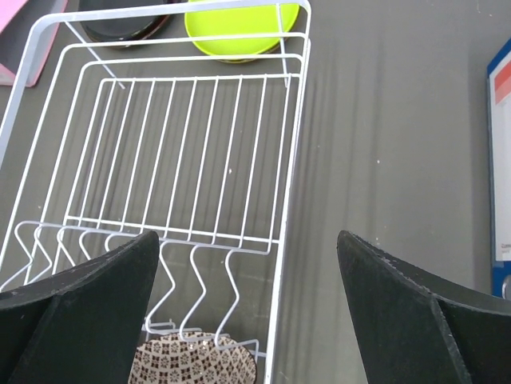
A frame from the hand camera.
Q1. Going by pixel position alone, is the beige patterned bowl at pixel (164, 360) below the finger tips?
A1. Yes.

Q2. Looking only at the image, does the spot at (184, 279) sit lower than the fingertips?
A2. Yes.

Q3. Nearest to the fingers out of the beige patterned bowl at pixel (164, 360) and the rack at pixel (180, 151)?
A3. The beige patterned bowl, it's closer.

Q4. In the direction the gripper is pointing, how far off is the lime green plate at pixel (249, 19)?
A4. About 36.0 centimetres, forward only.

